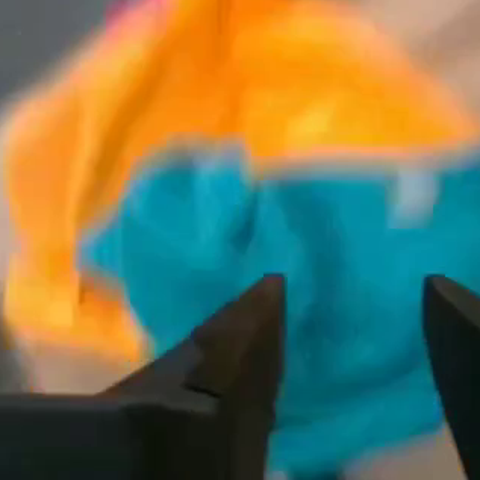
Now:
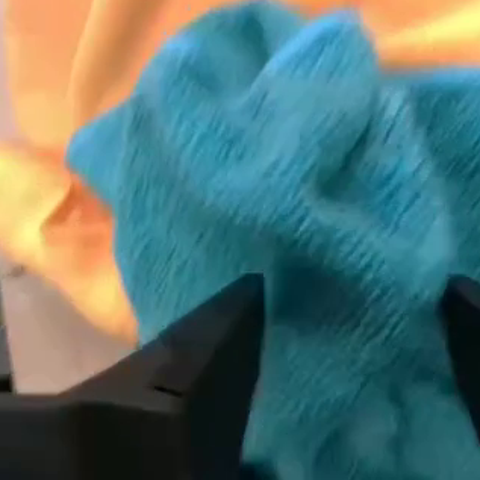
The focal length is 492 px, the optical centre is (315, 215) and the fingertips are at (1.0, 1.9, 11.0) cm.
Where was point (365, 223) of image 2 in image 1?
[266, 264]
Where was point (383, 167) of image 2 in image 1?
[268, 227]
